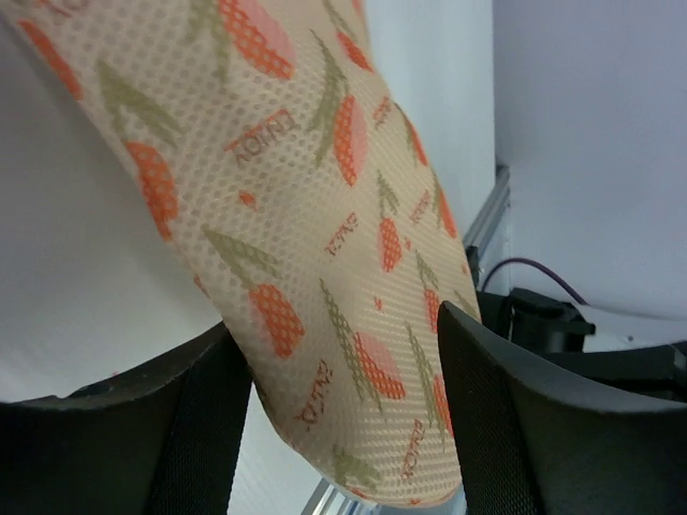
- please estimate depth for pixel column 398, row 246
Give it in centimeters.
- I'd say 18.3 centimeters.
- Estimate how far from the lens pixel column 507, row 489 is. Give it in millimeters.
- 83 millimeters from the camera.
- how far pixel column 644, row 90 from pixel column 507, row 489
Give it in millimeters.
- They're about 634 millimeters apart.
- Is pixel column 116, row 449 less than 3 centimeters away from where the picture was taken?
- nope
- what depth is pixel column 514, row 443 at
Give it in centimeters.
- 7.8 centimeters or so.
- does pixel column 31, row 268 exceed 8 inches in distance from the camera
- nope
